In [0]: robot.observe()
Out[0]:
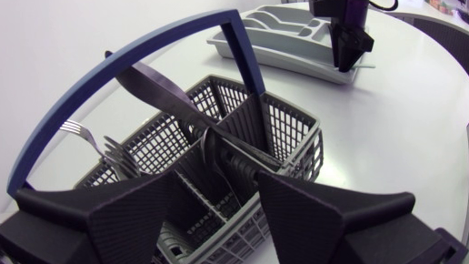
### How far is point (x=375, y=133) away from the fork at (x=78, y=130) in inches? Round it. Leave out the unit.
16

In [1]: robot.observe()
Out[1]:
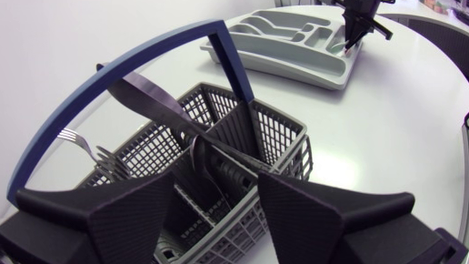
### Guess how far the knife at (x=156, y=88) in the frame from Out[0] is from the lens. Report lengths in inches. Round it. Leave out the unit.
5

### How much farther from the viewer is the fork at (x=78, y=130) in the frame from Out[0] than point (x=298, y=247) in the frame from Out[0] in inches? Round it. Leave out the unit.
4

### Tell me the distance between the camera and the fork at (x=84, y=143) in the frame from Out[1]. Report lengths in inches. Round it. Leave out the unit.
7

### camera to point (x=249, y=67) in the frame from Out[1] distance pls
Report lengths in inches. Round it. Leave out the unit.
18

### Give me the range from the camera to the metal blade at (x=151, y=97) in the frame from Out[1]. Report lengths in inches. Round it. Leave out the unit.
6

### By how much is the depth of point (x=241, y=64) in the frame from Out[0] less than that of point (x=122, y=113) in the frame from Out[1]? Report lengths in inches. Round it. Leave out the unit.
12

